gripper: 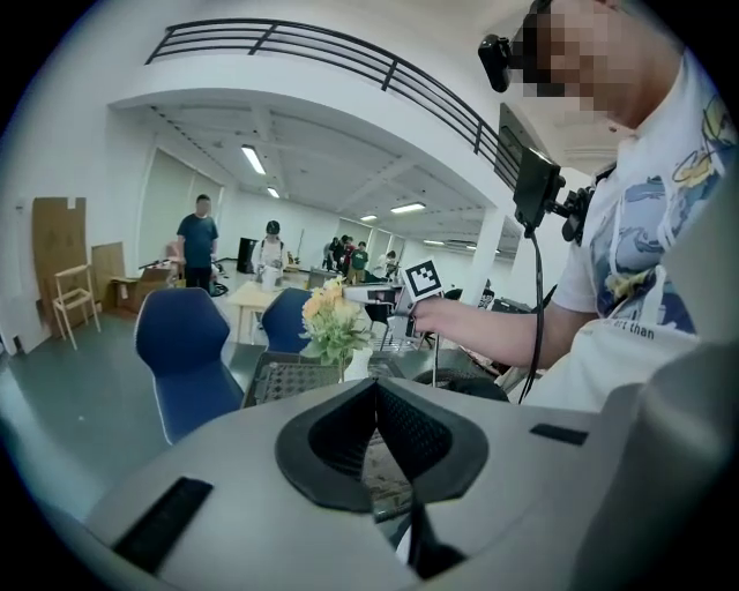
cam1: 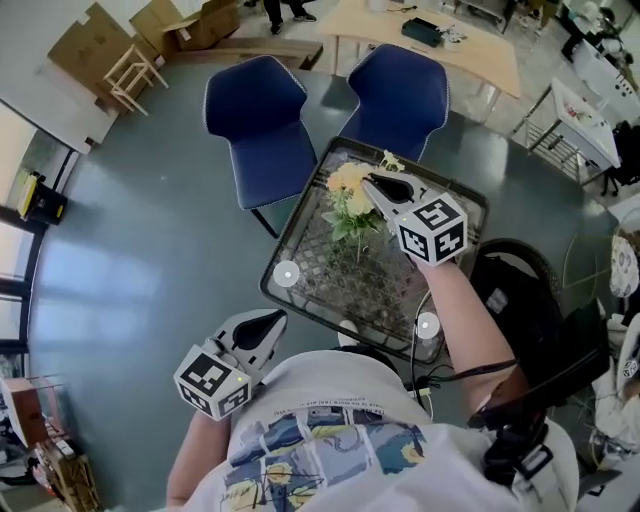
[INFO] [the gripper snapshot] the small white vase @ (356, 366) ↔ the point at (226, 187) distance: 6.70 meters
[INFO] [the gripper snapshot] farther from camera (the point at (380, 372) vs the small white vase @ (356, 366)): the point at (380, 372)
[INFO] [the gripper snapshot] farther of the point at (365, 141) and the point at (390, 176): the point at (390, 176)
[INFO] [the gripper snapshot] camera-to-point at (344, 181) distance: 3.59 meters
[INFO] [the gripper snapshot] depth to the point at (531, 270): 2.39 meters
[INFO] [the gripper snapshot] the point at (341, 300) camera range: 0.34 meters
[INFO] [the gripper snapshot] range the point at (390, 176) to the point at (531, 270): 2.88 meters
